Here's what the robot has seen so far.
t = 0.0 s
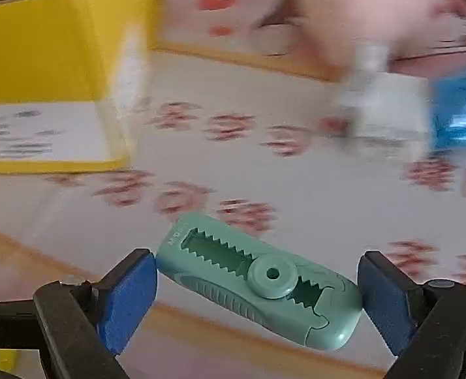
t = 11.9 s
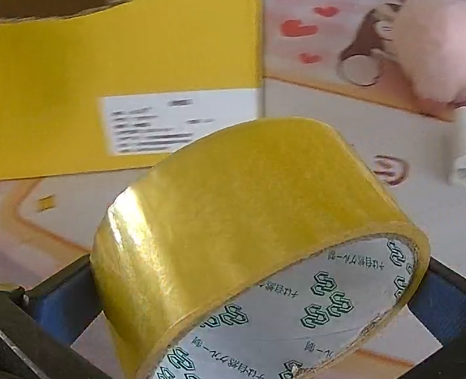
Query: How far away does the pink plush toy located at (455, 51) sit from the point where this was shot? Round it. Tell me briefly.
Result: About 29 centimeters from the camera.
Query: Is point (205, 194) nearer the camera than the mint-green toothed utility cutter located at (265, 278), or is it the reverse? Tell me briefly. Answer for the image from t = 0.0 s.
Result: The mint-green toothed utility cutter located at (265, 278), it seems.
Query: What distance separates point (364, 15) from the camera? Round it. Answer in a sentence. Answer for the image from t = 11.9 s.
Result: I'd estimate 43 centimeters.
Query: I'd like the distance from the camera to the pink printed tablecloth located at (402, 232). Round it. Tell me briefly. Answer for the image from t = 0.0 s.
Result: Close to 24 centimeters.
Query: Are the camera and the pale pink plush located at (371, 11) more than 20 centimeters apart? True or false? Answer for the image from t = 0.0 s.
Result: True.
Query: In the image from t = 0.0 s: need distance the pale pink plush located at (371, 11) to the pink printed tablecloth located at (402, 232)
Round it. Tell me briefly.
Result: About 14 centimeters, straight-line.
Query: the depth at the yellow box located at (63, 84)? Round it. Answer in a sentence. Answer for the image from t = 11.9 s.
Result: It's 24 centimeters away.
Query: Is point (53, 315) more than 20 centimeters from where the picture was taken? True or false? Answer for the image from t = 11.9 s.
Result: False.
